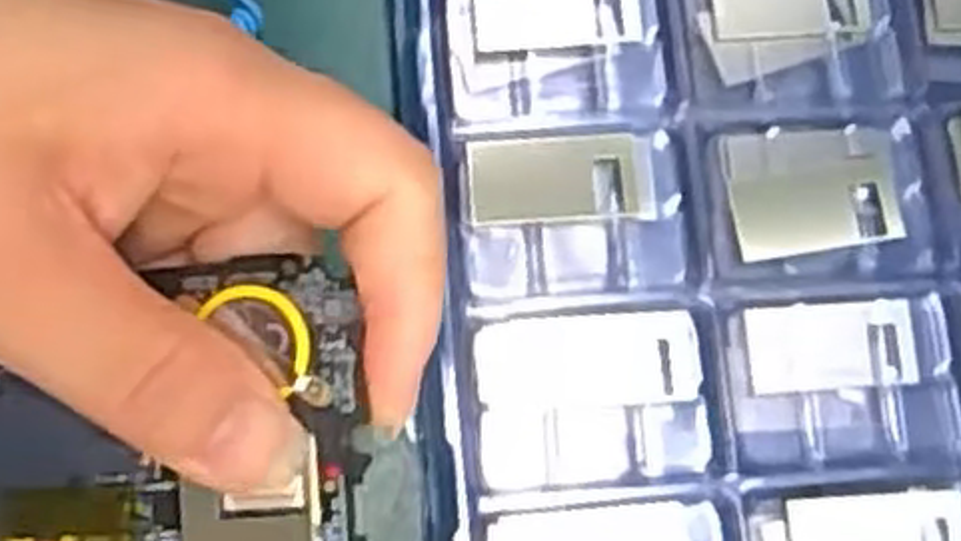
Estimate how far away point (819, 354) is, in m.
0.333
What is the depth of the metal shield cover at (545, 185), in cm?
33.9
